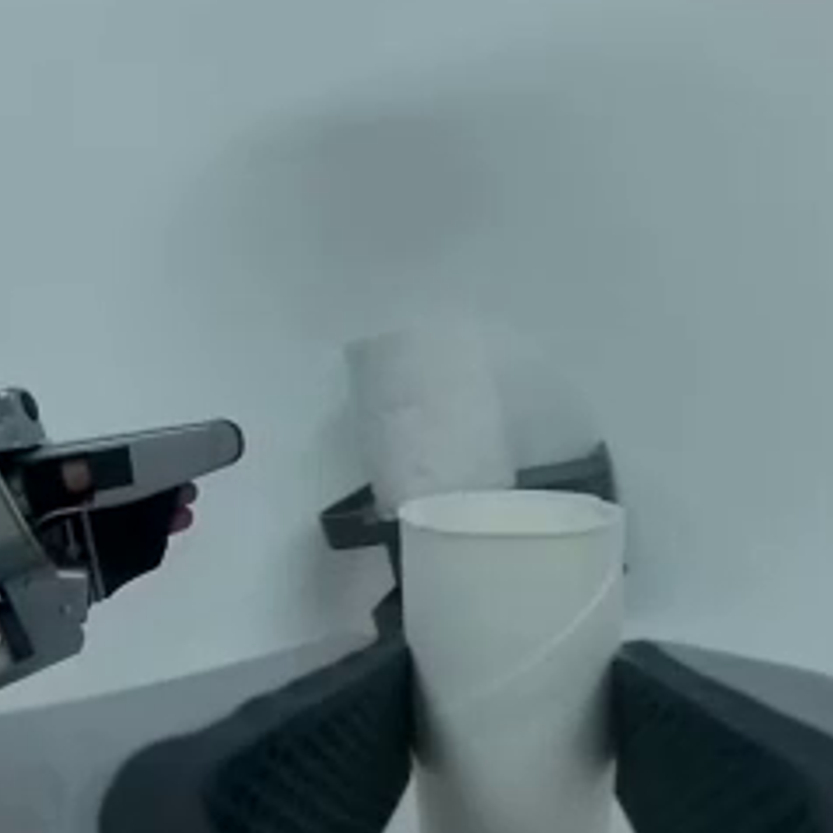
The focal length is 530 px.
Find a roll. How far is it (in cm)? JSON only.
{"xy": [421, 404], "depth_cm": 28.9}
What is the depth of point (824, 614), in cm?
32.1
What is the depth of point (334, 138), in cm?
36.4
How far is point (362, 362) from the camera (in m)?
0.298
